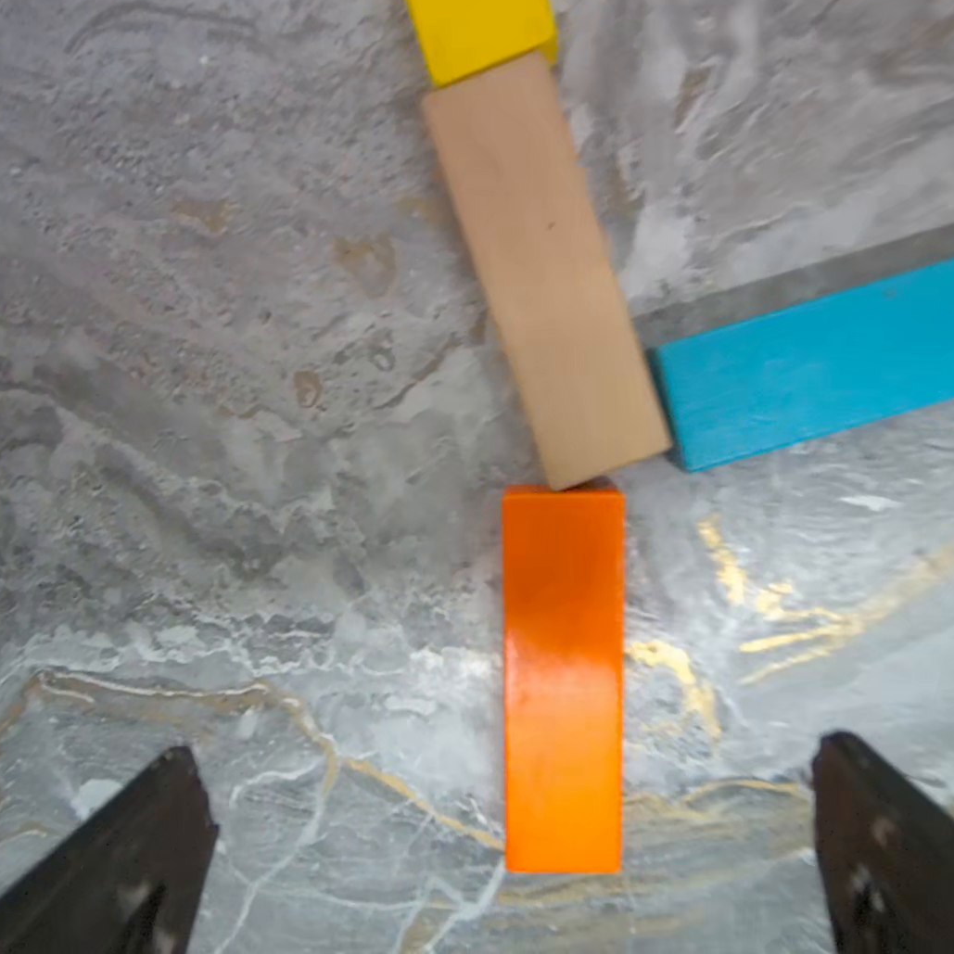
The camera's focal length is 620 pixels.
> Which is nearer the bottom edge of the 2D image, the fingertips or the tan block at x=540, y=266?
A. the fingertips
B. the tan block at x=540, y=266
A. the fingertips
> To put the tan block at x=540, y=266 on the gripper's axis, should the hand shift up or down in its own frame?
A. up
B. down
A. up
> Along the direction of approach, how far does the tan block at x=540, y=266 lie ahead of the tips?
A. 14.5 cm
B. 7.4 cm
B. 7.4 cm
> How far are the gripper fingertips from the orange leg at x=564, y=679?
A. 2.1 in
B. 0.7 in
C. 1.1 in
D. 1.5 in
A. 2.1 in
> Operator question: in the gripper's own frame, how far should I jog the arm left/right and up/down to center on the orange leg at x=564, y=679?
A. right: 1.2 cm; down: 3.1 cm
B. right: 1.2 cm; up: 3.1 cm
A. right: 1.2 cm; down: 3.1 cm
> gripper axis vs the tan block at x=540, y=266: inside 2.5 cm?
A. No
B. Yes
A. No
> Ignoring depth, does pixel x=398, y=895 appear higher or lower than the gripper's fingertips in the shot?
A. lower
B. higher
A. lower
